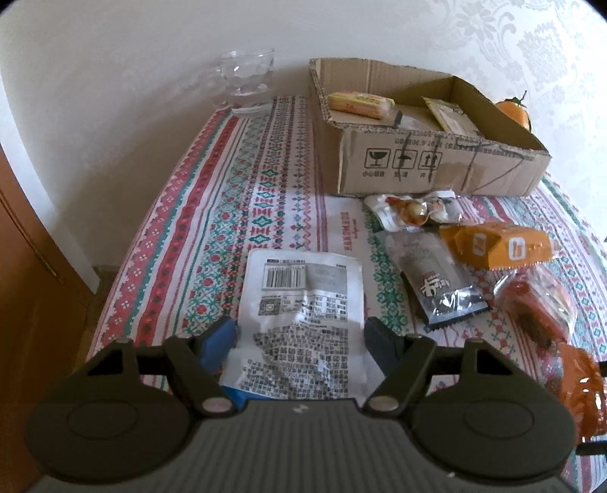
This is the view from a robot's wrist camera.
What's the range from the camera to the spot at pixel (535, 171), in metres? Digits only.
0.214
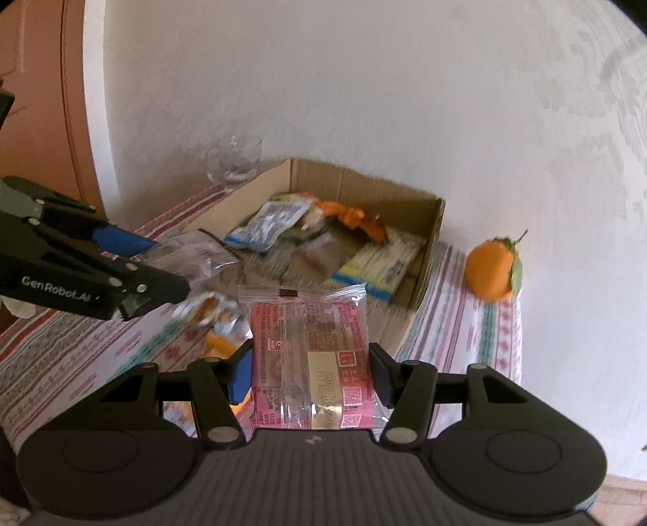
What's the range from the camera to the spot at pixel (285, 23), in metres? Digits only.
0.346
